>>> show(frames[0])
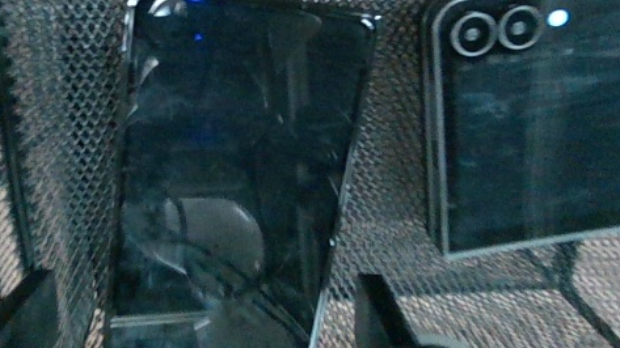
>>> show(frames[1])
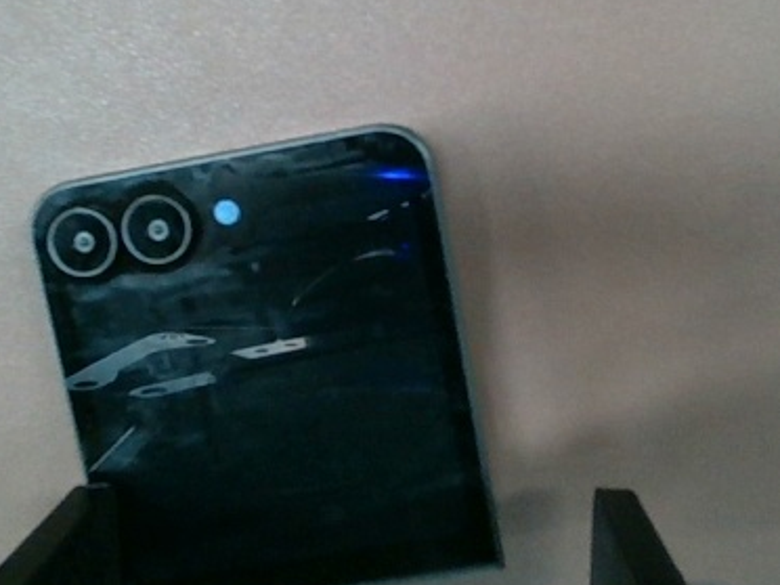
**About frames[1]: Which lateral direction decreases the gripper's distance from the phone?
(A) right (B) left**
B

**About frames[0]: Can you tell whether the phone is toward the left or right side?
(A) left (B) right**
B

